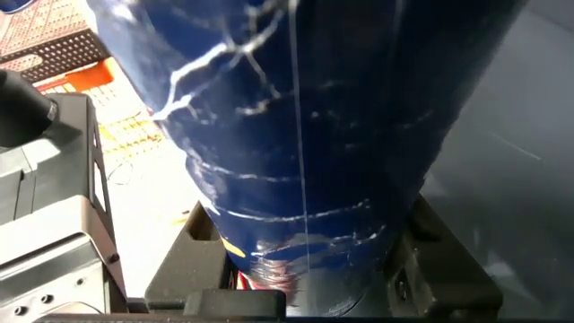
Depth ordering question: the surface at (54, 214) in front of the surface at (506, 166) relative to the camera? Answer in JSON. -> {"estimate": false}
Estimate the camera's range to the surface at (564, 53). Give it in cm. A rough figure will do. Answer in JSON. -> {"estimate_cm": 24}
From the camera, how far is the surface at (442, 189) (cm)? A rough figure will do. Answer in JSON. -> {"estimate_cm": 19}
camera to the surface at (59, 61) distance pls
Give it in cm. A rough figure will do. Answer in JSON. -> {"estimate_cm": 52}
Is the surface at (521, 195) less than 31 cm from the camera? Answer in JSON. -> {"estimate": true}
depth from camera for the surface at (568, 236)
Give it in cm. A rough figure will do. Answer in JSON. -> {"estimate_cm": 16}
